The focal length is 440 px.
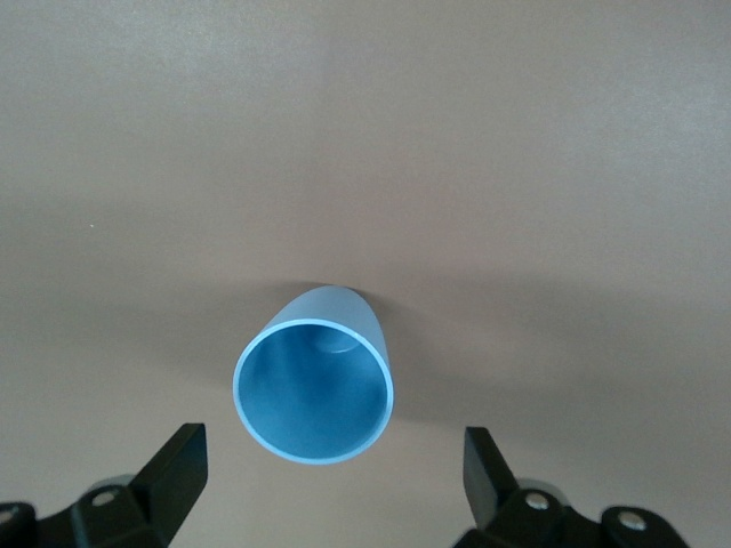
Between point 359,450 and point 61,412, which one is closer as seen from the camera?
point 359,450

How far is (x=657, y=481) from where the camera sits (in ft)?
1.081

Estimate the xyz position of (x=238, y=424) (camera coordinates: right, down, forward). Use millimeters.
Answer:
(-99, 112, 334)

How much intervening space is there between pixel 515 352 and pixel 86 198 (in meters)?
0.312

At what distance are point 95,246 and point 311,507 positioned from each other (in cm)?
25.4

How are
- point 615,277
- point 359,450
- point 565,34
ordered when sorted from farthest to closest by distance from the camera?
point 615,277, point 565,34, point 359,450

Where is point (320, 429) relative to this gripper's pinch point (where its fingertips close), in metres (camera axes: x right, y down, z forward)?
(-0.016, 0.026, 0.081)

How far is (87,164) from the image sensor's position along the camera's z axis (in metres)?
0.289

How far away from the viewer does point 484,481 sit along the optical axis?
119 millimetres

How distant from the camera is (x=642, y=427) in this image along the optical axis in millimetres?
319

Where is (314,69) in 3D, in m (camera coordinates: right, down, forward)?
(-0.033, -0.126, 0.269)

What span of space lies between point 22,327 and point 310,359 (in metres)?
0.215

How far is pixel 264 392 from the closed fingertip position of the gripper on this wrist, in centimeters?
9.4

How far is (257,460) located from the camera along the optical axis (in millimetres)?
341

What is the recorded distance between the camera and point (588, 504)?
337mm

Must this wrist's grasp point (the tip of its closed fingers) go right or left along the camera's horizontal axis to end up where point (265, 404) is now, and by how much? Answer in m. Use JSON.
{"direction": "left", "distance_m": 0.045}

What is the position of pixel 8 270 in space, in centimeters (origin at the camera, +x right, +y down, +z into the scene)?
(-25.4, -0.4, 30.9)

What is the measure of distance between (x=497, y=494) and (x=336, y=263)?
0.205 meters

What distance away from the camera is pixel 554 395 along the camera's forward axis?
31.6 centimetres

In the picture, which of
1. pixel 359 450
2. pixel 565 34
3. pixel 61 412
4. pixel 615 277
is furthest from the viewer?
pixel 61 412

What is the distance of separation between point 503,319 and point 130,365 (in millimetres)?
272

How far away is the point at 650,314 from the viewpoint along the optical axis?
0.978 feet

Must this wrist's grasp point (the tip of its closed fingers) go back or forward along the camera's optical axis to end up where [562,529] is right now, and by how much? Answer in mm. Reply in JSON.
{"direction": "back", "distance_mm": 66}

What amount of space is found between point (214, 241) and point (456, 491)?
0.260 meters

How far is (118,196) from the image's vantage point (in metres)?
0.294

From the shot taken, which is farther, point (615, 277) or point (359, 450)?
point (615, 277)

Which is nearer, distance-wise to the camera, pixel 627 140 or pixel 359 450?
pixel 359 450
